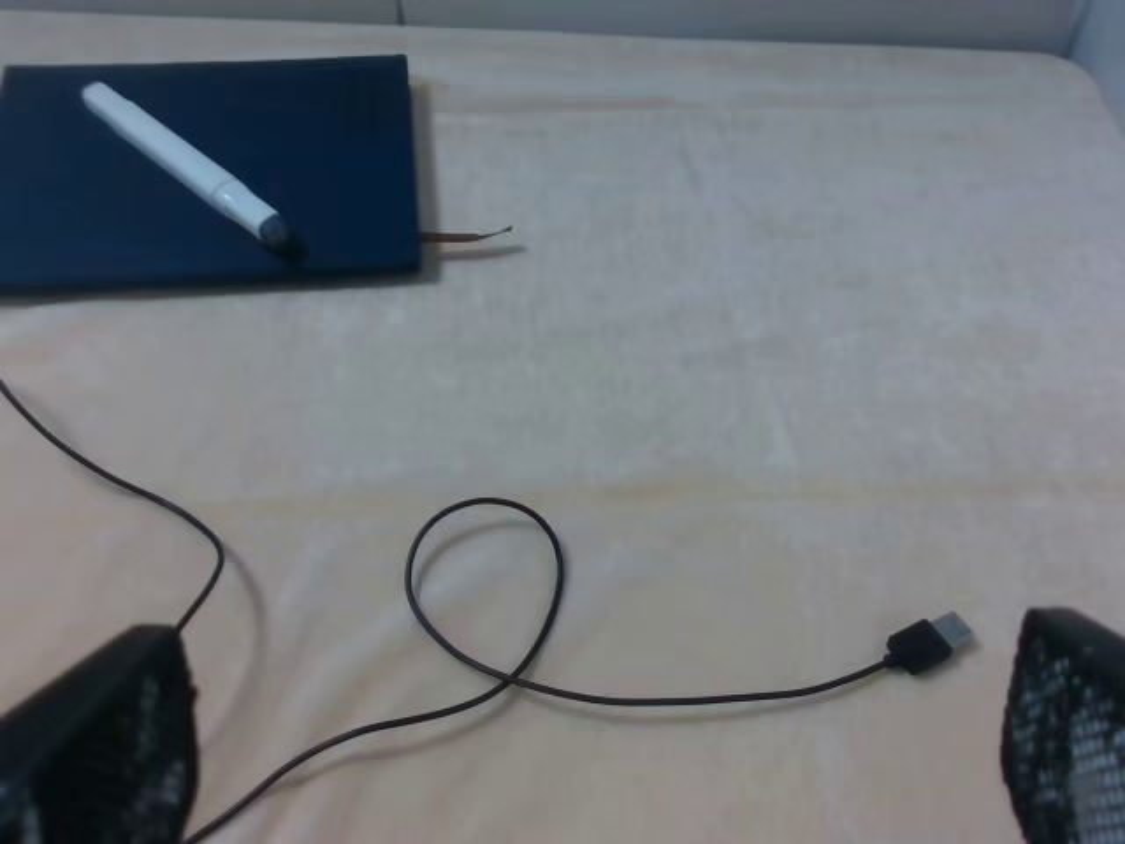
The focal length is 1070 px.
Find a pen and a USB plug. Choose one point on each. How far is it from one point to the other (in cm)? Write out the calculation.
Pen: at (183, 162), depth ≈ 50.9 cm
USB plug: at (929, 637), depth ≈ 39.1 cm
Difference across the image ≈ 37.1 cm
Depth difference = 50.9 - 39.1 = 11.8 cm
Distance = sqrt(difference across the image^2 + depth difference^2) = sqrt(37.1^2 + 11.8^2) = 38.9 cm
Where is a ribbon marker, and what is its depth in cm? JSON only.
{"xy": [464, 238], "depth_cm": 52.4}
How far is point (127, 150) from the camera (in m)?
0.54
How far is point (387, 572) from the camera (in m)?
0.41
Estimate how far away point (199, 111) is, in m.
0.56
